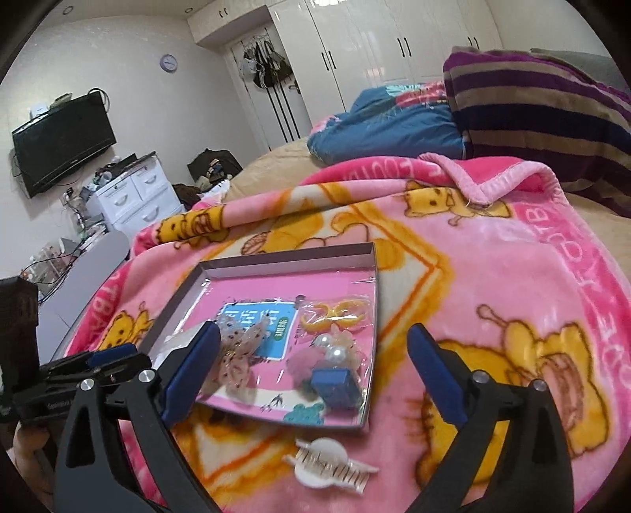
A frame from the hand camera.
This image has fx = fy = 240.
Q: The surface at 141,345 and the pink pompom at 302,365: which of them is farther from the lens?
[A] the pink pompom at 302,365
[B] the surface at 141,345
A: [B] the surface at 141,345
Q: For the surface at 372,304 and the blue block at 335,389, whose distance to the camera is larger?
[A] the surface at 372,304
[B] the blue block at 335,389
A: [A] the surface at 372,304
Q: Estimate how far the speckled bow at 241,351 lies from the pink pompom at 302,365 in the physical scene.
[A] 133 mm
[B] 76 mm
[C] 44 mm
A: [B] 76 mm
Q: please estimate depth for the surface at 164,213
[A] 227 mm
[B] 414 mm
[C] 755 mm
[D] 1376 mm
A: [D] 1376 mm
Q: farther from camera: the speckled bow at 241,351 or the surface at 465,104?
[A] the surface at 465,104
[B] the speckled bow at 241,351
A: [A] the surface at 465,104
